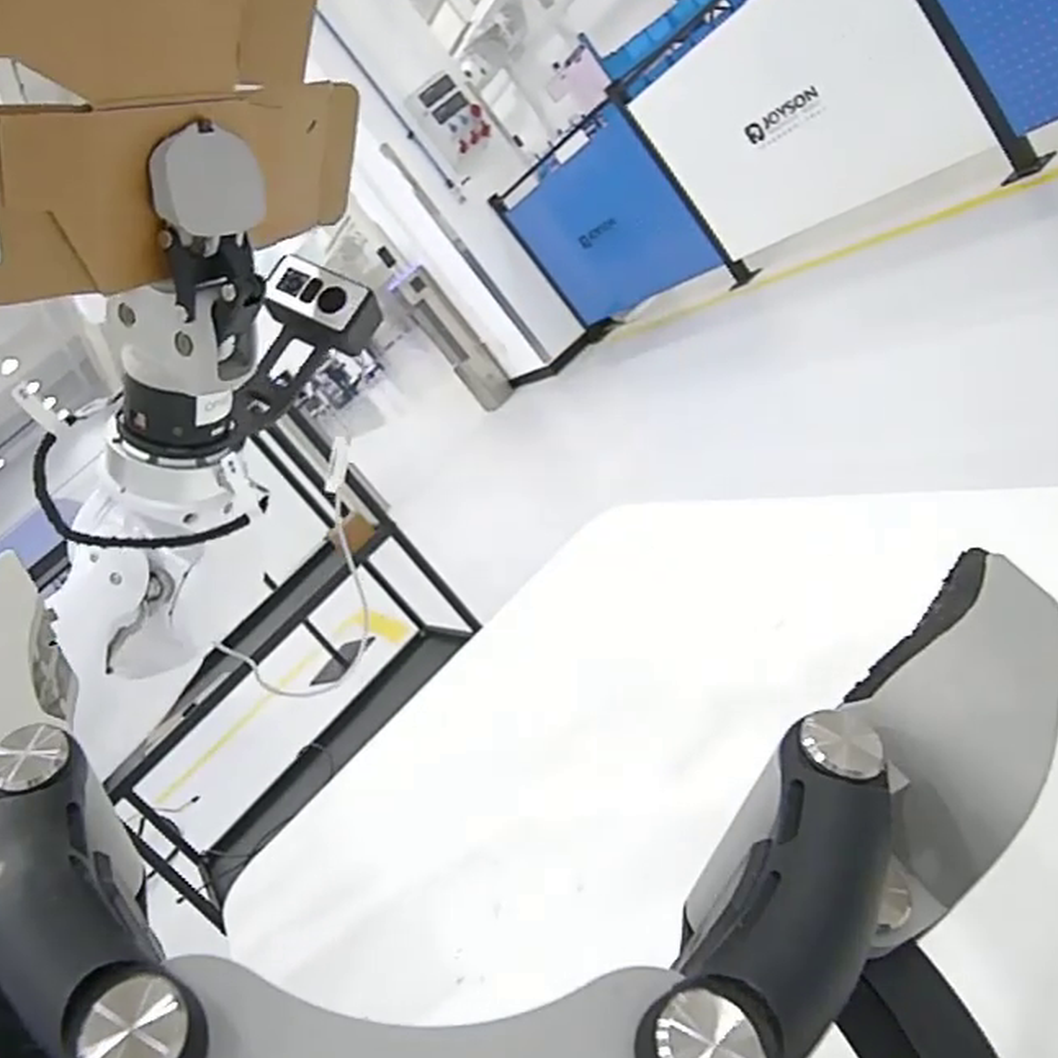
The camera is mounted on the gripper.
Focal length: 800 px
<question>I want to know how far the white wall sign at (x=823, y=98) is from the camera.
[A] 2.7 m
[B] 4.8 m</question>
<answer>A</answer>
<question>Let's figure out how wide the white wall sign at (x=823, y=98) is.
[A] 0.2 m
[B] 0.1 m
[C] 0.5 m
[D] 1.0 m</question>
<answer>D</answer>
